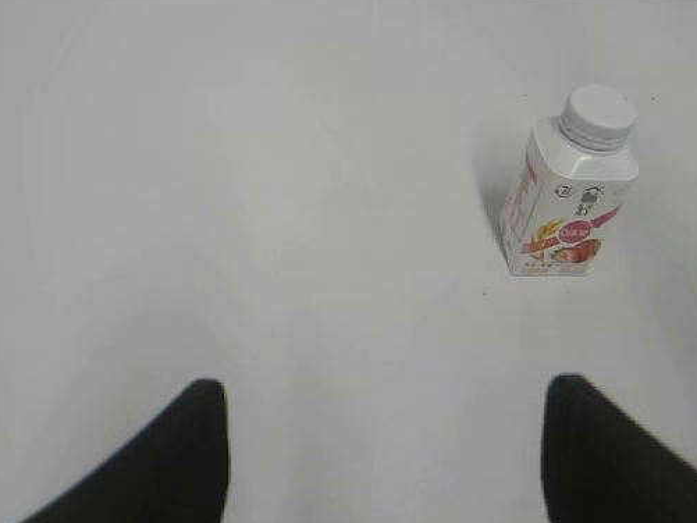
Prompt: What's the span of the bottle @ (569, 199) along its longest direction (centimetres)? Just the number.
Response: 11.7

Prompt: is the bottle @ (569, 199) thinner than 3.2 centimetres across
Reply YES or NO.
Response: NO

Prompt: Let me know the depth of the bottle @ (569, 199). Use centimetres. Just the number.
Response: 36.9

